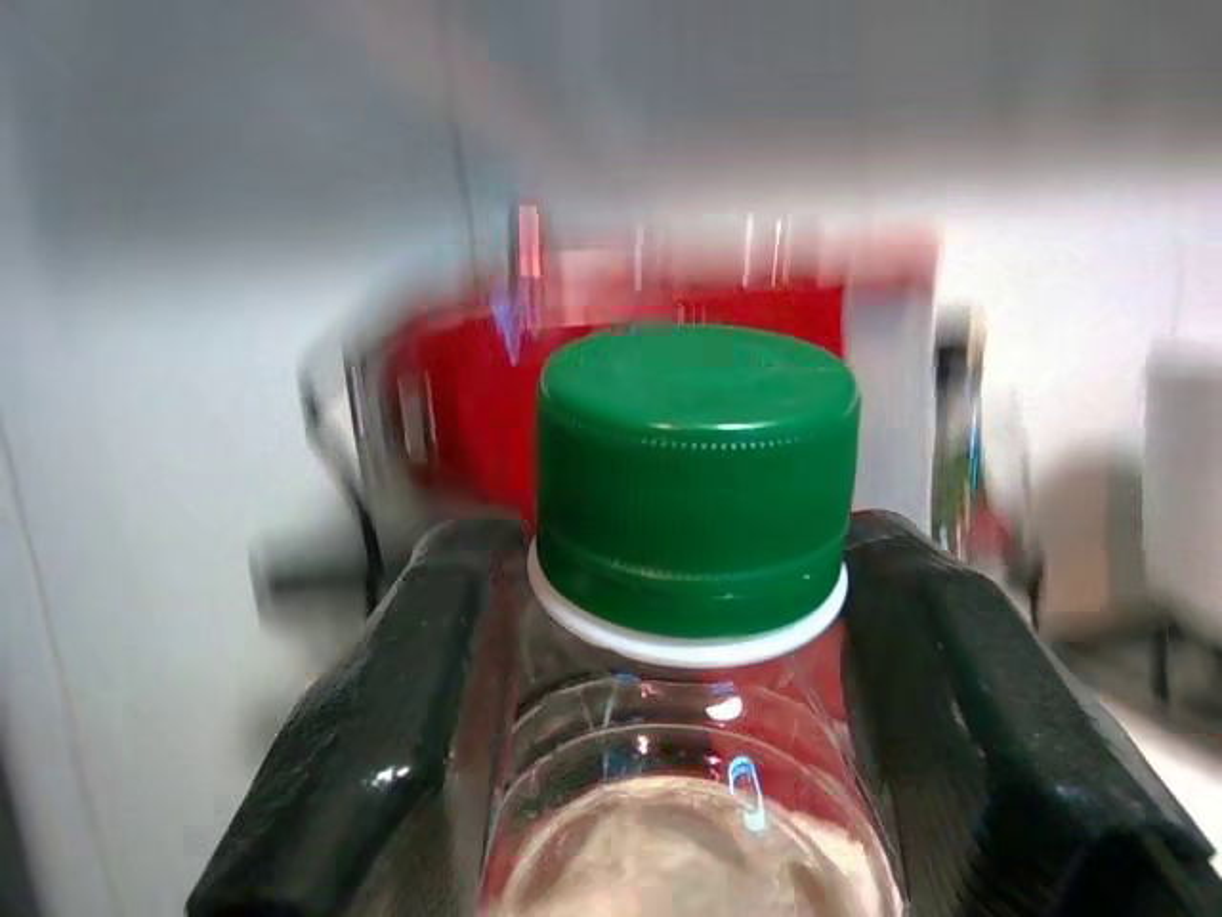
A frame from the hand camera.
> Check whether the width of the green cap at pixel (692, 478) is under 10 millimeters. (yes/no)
No.
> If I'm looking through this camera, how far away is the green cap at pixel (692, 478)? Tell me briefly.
Maybe 62 millimeters.
